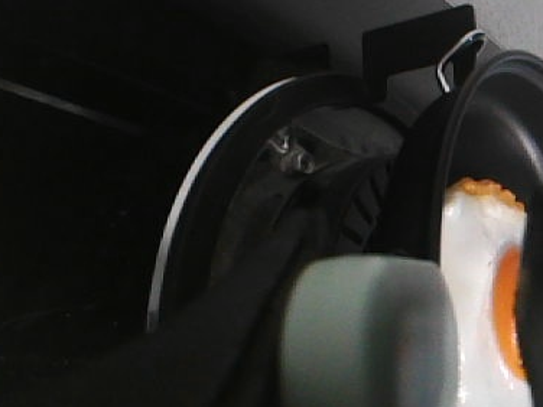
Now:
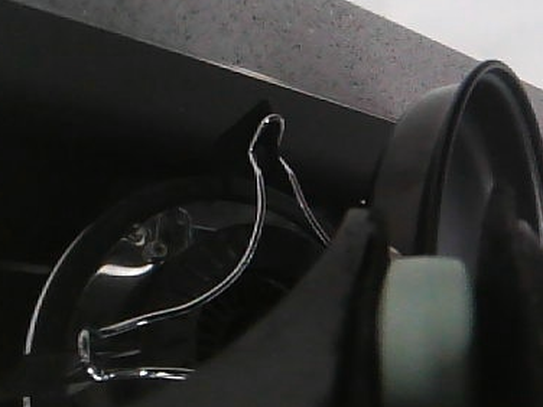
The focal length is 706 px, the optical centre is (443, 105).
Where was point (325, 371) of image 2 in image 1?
on the gripper
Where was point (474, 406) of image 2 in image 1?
on the gripper
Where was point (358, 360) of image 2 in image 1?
on the gripper
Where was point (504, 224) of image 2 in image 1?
on the gripper
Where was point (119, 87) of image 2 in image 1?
out of view
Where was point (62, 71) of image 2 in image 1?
out of view
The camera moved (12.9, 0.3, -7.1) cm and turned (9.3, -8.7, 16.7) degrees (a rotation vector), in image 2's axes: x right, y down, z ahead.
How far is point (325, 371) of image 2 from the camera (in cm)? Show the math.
Match in image 1: it moves with the camera, so can't triangulate
Depth ≈ 6.8 cm
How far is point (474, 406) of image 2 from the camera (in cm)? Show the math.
Match in image 1: it moves with the camera, so can't triangulate
Depth ≈ 9.1 cm
